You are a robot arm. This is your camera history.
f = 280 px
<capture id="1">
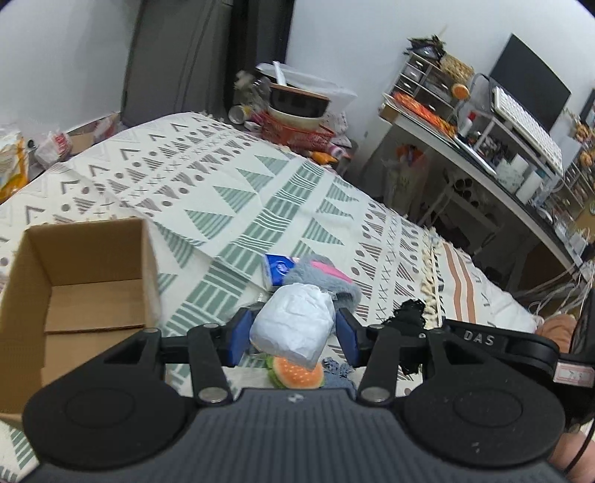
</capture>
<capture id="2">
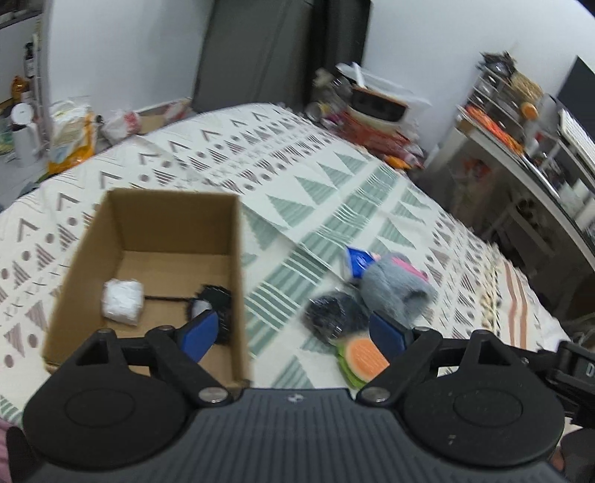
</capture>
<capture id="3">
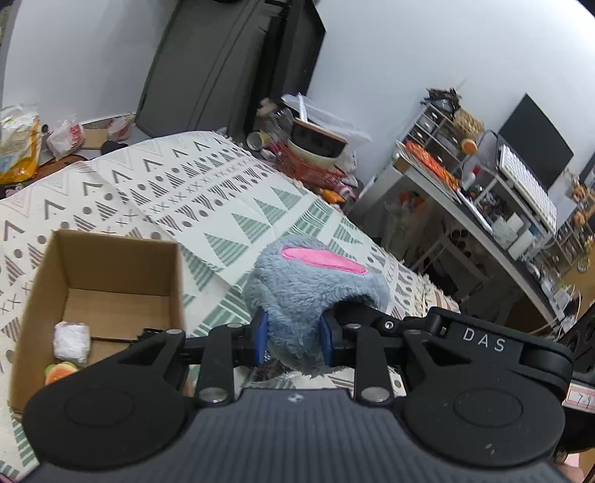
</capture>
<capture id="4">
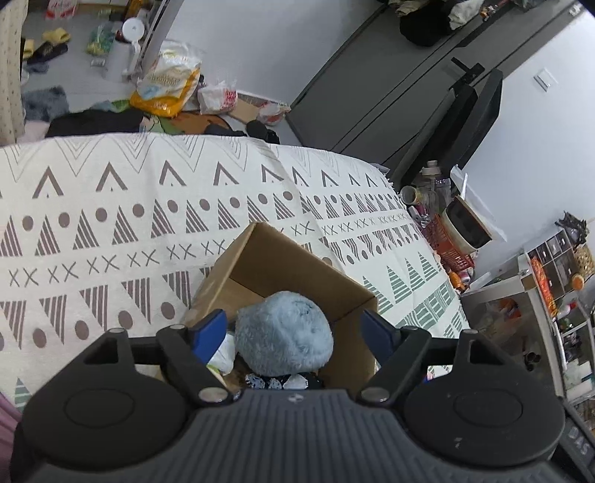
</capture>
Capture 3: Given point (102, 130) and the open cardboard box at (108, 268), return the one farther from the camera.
point (102, 130)
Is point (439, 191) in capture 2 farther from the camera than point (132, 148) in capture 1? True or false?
true
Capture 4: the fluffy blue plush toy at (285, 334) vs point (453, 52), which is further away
point (453, 52)
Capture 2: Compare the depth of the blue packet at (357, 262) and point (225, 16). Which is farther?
point (225, 16)
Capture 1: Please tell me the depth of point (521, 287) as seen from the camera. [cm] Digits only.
89.1
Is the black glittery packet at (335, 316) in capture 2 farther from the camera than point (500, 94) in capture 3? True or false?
false
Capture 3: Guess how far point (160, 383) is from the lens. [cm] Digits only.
6.0
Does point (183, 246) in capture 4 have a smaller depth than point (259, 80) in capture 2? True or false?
true
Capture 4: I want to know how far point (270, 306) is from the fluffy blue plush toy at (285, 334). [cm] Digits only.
2.8
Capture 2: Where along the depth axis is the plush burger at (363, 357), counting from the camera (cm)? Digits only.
26.3
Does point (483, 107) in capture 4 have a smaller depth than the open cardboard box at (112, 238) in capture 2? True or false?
false
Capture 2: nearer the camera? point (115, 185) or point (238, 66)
point (115, 185)
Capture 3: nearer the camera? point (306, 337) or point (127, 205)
point (306, 337)
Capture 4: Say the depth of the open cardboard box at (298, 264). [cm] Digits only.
27.2
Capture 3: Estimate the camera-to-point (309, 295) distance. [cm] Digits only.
13.7
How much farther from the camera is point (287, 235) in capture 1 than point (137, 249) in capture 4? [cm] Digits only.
18.0
